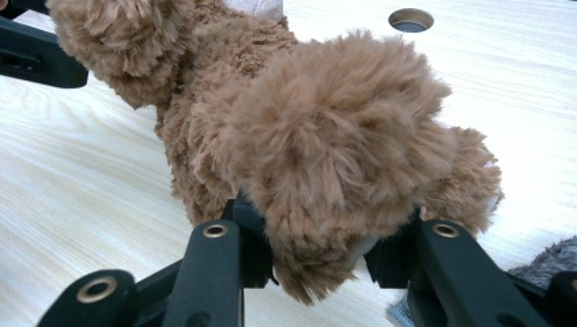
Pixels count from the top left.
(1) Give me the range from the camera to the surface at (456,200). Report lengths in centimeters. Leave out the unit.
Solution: 15.1
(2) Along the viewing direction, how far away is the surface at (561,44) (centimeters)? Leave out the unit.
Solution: 29.1
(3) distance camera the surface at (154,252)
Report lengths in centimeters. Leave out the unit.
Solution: 21.6
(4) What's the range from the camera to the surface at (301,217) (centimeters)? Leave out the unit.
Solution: 7.1
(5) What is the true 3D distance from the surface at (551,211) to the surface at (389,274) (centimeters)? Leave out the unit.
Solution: 19.4
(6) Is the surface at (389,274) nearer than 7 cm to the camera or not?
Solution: No.
